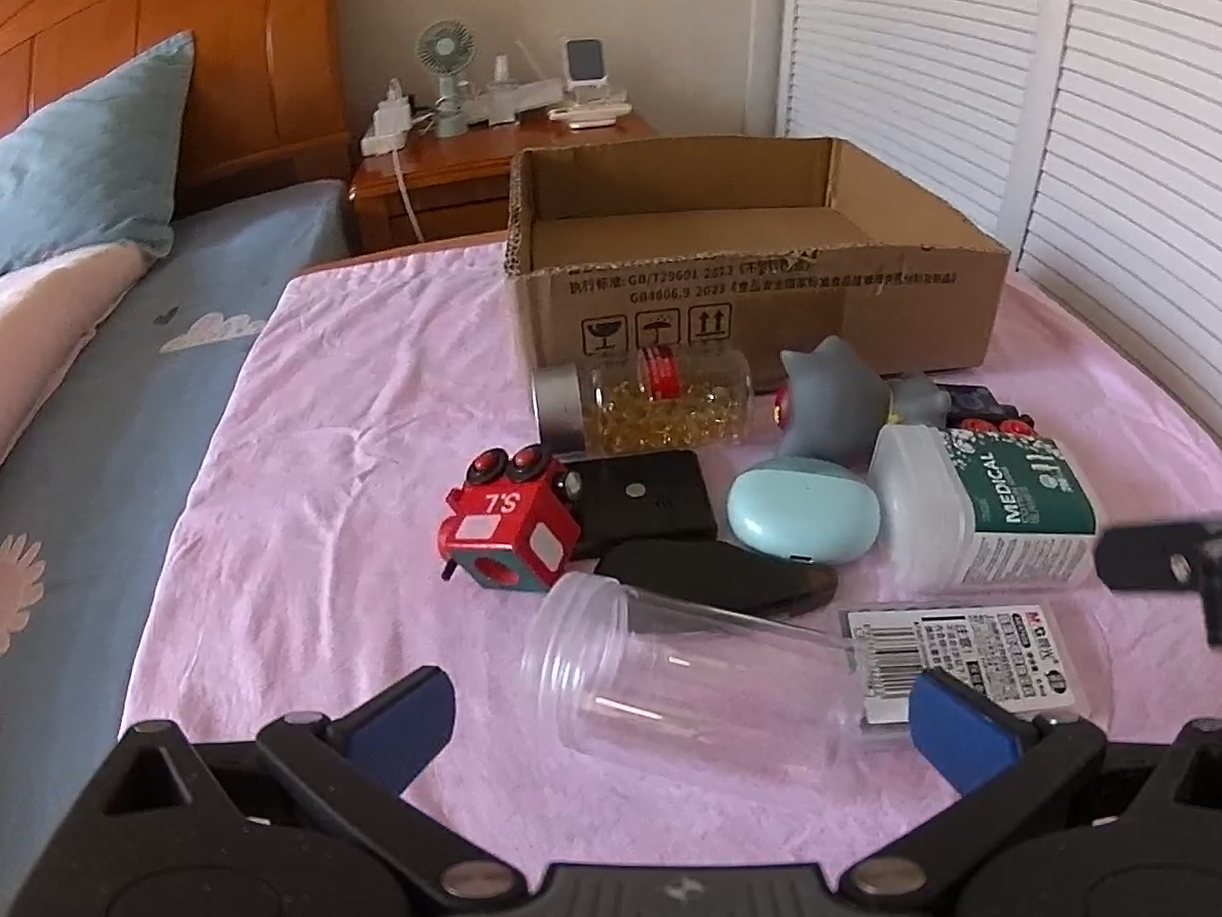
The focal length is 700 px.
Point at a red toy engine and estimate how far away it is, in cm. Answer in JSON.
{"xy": [511, 527], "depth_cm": 23.0}
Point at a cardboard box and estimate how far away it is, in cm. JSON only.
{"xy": [750, 270], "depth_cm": 29.7}
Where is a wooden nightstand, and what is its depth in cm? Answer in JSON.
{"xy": [454, 177], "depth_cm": 86.8}
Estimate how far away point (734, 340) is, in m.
0.321
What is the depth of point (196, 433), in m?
0.463
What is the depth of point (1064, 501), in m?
0.234
